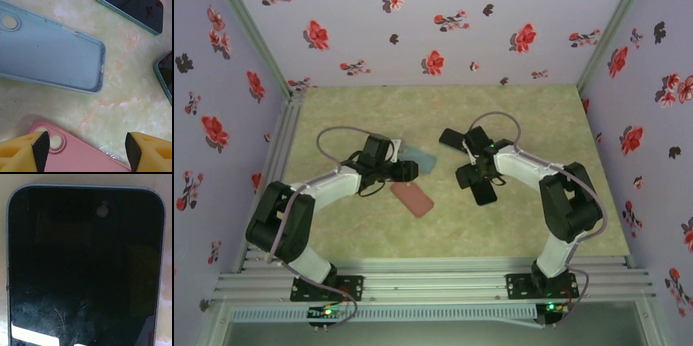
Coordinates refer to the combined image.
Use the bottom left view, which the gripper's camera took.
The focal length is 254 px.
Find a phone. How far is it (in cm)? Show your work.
Position in the image: (85, 296)
Edges: (6, 289), (159, 289)
Apparent size = 159 - 6 = 153 px
Physical size ≈ 7.4 cm
Depth = focal length * physical size / apparent size = 254 * 7.4 / 153 = 12.3 cm
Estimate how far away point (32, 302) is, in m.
0.120
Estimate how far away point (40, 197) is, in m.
0.111
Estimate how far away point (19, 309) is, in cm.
12.0
